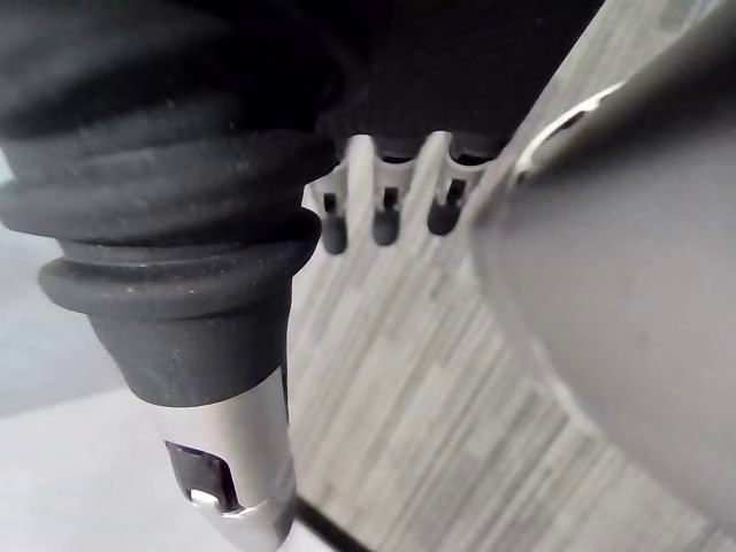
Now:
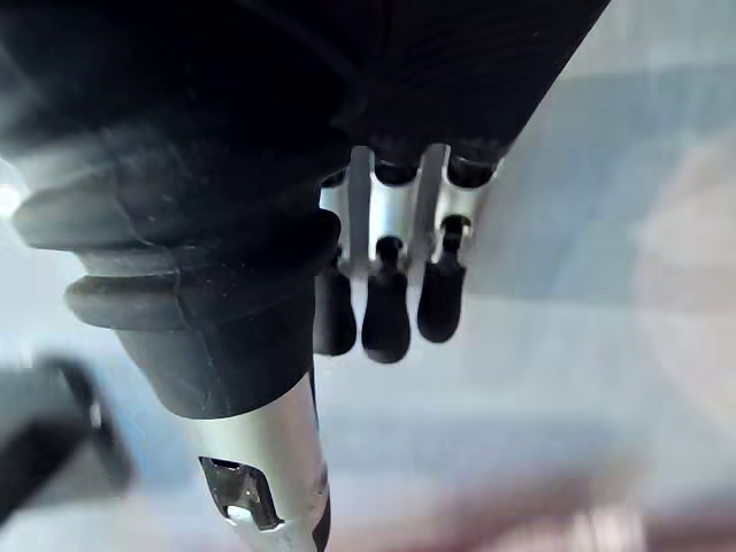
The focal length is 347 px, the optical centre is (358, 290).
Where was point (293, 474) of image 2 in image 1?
on the gripper
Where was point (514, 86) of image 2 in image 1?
on the gripper
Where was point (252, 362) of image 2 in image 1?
on the gripper
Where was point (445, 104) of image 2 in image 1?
on the gripper
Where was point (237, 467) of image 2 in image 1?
on the gripper
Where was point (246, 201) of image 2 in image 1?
on the gripper
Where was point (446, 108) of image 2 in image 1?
on the gripper
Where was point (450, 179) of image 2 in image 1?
on the gripper
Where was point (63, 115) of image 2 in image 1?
on the gripper
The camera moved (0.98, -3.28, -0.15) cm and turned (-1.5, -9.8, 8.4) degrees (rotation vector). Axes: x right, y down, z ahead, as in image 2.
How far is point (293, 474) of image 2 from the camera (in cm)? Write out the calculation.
Match in image 1: it moves with the camera, so can't triangulate
Depth: about 8.2 cm
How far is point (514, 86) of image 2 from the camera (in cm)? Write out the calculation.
Match in image 1: it moves with the camera, so can't triangulate
Depth: about 6.3 cm
